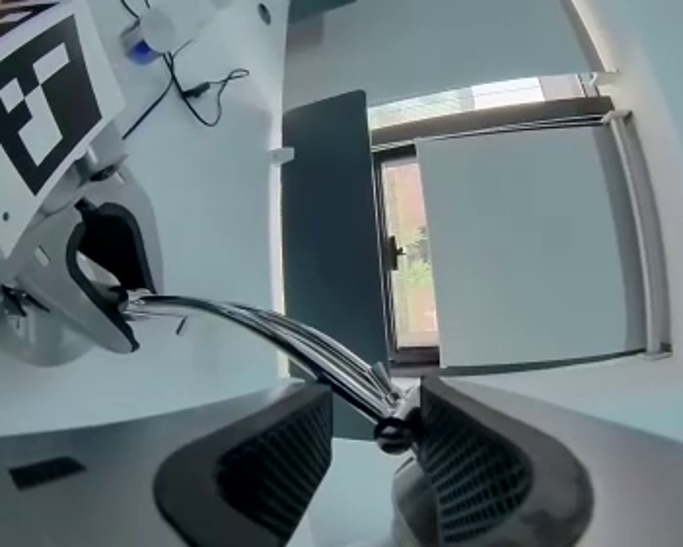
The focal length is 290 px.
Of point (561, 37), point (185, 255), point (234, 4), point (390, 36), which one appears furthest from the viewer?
point (390, 36)

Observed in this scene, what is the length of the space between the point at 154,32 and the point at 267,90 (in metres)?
0.459

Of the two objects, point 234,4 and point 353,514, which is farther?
point 353,514

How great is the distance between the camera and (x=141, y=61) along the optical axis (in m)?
0.305

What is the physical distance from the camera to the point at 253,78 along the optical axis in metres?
0.632

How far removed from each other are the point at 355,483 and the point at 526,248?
792mm

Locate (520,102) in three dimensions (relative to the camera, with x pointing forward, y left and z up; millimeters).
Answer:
(714, -546, 527)

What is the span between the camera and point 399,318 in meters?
0.968

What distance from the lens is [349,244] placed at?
62.9 cm

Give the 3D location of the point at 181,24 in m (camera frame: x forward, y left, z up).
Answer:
(0.265, 0.203, 0.289)

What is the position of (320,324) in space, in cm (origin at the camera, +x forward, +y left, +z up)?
(65.7, 4.8, -11.2)

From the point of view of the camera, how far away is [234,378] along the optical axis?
0.556 metres

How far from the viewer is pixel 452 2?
72.1cm

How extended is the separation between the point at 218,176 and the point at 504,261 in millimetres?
742

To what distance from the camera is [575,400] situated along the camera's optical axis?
52.2 centimetres

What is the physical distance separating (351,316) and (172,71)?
580mm

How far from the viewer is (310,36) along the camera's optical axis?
0.940 m

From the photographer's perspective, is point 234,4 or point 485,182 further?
point 485,182

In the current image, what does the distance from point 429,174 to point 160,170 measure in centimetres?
69.0

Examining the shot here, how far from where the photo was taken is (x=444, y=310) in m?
0.819

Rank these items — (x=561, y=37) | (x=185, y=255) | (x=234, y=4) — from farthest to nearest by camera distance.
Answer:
(x=561, y=37) > (x=234, y=4) > (x=185, y=255)

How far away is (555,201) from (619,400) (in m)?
0.542

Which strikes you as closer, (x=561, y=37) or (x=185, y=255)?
(x=185, y=255)
